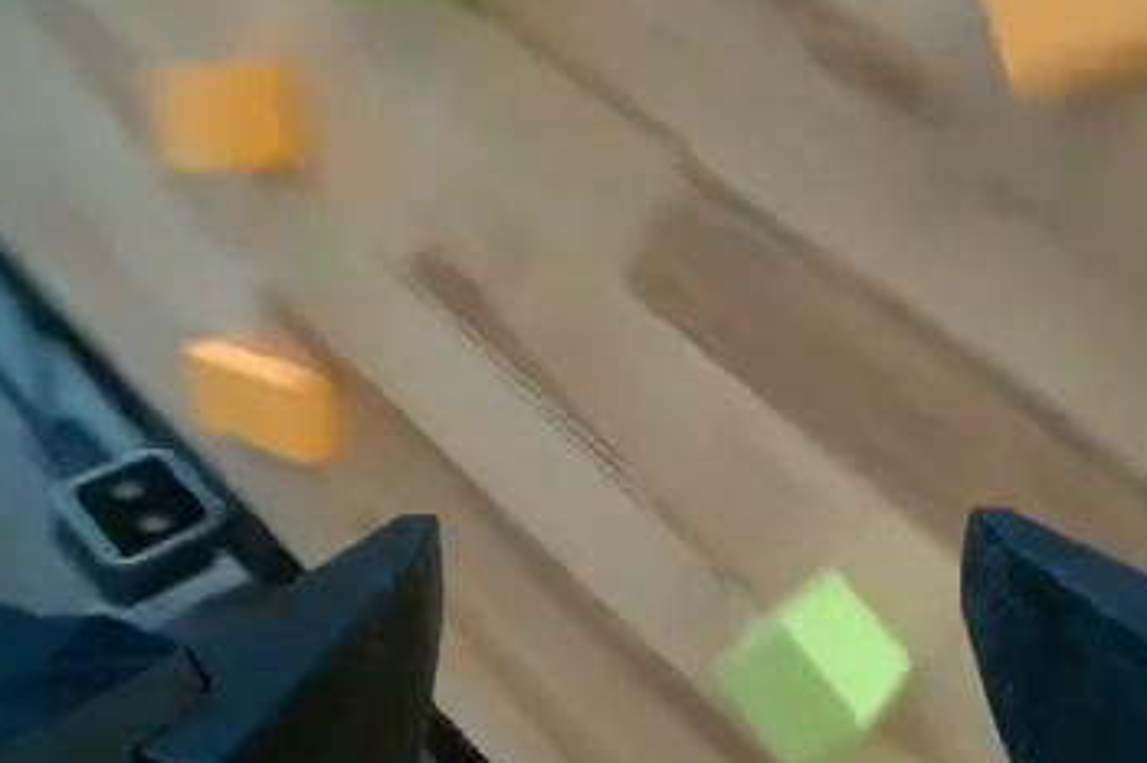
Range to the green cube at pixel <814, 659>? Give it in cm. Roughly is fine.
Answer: Approximately 25cm.
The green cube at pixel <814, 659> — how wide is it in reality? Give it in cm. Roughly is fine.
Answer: It's about 4cm across.
